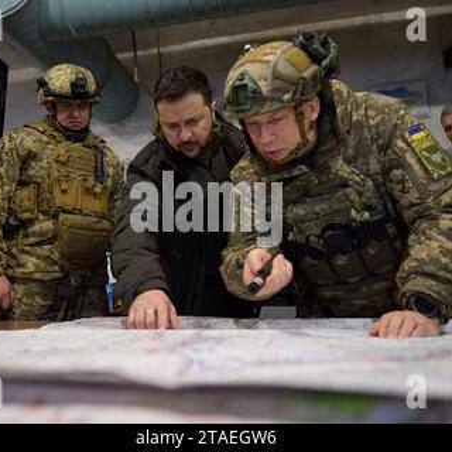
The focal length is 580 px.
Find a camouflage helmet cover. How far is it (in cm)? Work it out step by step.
Pixel: (270, 79)
Endpoints: (223, 99), (315, 64)
Size in the image = √((315 - 223)² + (99 - 64)²) = 98 px
True size ≈ 24.5 cm
Distance = focal length · true size / size in the image = 580 · 24.5 / 98 = 145.0 cm
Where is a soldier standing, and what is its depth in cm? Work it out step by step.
Pixel: (348, 197)
Endpoints: (252, 50), (438, 332)
Size in the image = √((438 - 252)² + (332 - 50)²) = 338 px
True size ≈ 89.2 cm
Distance = focal length · true size / size in the image = 580 · 89.2 / 338 = 153.1 cm
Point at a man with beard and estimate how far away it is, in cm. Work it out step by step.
Pixel: (163, 250)
Endpoints: (165, 326), (191, 69)
Size in the image = √((191 - 165)² + (326 - 69)²) = 258 px
True size ≈ 86.8 cm
Distance = focal length · true size / size in the image = 580 · 86.8 / 258 = 195.1 cm
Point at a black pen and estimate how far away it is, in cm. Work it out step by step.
Pixel: (262, 276)
Endpoints: (250, 293), (276, 254)
Size in the image = √((276 - 250)² + (293 - 254)²) = 47 px
True size ≈ 10.6 cm
Distance = focal length · true size / size in the image = 580 · 10.6 / 47 = 130.8 cm
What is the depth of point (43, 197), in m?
2.354
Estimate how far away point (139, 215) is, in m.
1.853
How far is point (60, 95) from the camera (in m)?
2.358
